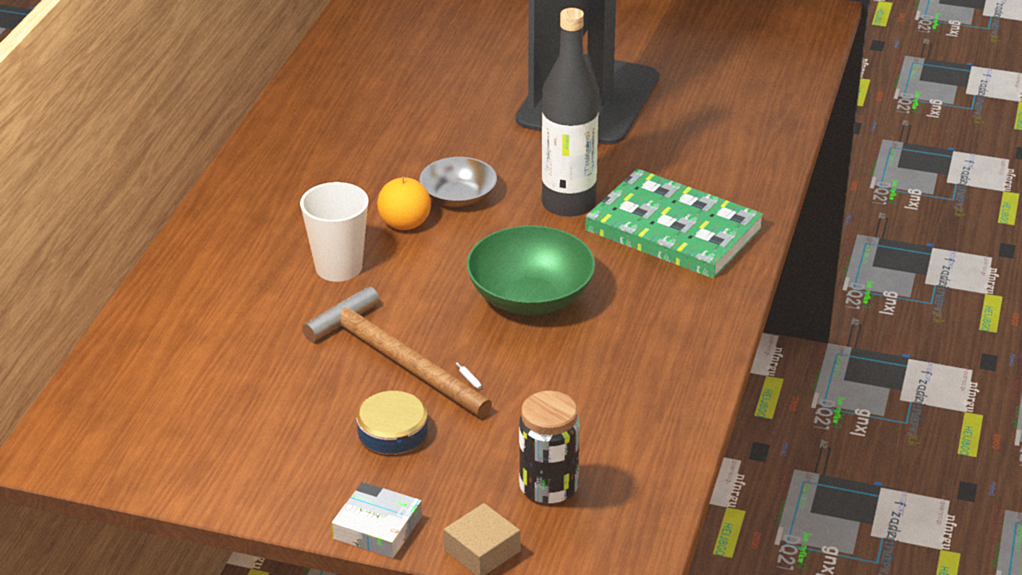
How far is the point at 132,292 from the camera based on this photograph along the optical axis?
265.3cm

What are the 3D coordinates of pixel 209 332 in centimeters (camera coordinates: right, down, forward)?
(-39.0, 5.8, 258.6)

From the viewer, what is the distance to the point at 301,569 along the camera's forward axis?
127.53 inches

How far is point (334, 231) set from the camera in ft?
8.555

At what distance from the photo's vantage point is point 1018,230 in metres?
3.973

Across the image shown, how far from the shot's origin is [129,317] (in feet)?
8.568

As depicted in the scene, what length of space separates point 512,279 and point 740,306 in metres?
0.304

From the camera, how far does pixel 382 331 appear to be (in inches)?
100.25

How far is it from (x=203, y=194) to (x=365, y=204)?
323mm

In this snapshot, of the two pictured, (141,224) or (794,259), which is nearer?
(141,224)

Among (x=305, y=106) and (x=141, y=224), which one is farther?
(x=305, y=106)

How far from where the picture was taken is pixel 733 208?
108.62 inches

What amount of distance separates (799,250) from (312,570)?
41.32 inches

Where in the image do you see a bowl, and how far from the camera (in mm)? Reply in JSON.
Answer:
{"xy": [458, 181], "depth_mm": 2847}

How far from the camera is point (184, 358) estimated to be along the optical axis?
8.345ft

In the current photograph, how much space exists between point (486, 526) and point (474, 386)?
11.13 inches

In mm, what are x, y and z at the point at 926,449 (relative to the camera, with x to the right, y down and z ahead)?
(720, 280, 3463)

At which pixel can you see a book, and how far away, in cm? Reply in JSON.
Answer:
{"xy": [675, 223], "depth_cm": 273.3}

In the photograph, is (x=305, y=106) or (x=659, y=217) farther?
(x=305, y=106)
